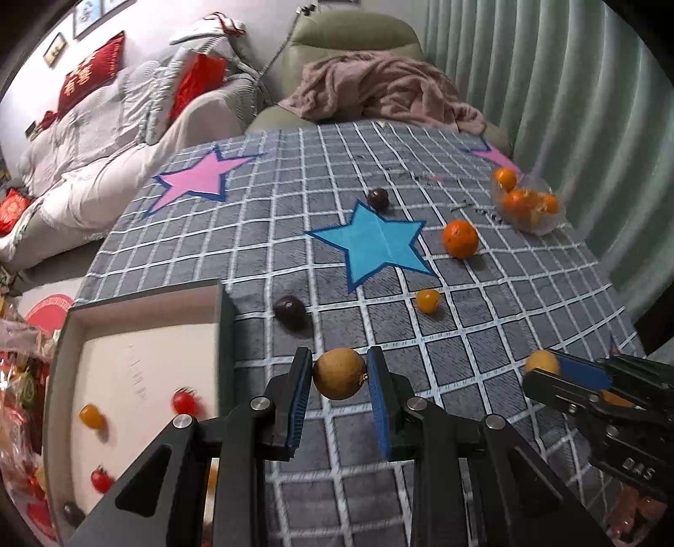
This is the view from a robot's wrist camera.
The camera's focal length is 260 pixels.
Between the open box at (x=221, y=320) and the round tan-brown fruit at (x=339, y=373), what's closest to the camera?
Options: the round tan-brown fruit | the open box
the round tan-brown fruit
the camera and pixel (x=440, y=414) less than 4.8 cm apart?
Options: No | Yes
No
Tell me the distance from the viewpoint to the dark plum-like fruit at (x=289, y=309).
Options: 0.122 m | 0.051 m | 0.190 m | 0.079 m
0.190 m
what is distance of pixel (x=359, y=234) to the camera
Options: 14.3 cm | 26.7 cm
26.7 cm
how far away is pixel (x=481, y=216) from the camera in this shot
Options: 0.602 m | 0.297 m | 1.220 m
0.297 m
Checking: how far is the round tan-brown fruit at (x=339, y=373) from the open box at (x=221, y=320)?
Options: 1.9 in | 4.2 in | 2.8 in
4.2 in
